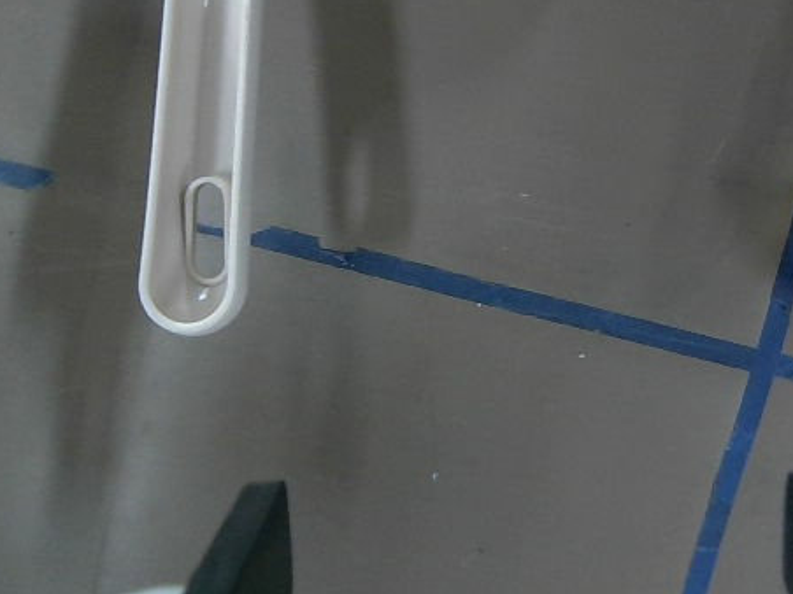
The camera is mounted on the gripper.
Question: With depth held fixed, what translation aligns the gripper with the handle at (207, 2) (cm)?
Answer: 9.2 cm to the left; 11.0 cm up

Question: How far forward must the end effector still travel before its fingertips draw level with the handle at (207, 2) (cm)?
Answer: 9.8 cm

